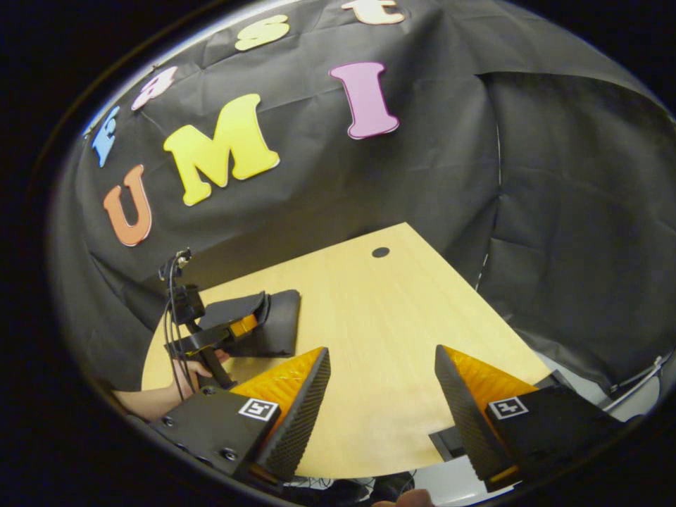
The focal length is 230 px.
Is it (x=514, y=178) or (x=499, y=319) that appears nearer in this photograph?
(x=499, y=319)

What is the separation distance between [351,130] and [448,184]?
0.372 metres

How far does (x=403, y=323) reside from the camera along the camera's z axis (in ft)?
1.289

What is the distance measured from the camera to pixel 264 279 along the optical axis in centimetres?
72.3

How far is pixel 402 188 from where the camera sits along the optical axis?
0.668 metres

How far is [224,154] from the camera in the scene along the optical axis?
1.808 ft

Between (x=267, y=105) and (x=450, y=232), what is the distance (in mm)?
771

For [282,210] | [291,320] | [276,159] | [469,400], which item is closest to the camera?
[469,400]

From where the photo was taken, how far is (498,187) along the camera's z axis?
0.622m

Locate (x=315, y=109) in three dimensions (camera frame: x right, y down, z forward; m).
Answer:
(-0.087, -0.452, 0.509)

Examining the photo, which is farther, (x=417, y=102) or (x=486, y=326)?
(x=417, y=102)

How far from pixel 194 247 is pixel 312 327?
54.7cm

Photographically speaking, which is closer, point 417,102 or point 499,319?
point 499,319

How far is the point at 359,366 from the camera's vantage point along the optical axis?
1.130 ft

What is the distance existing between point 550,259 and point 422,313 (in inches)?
23.88

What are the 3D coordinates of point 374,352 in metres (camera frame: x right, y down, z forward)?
(0.058, 0.198, 0.359)

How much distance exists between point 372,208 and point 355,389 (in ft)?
1.899

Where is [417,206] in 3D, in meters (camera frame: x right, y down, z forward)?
(0.262, -0.181, 0.706)

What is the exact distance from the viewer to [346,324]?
0.443 m

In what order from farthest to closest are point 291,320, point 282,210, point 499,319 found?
point 282,210, point 291,320, point 499,319

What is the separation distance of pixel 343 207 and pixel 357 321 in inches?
15.85

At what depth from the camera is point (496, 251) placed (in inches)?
29.94

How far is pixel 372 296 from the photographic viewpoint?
48.9 cm
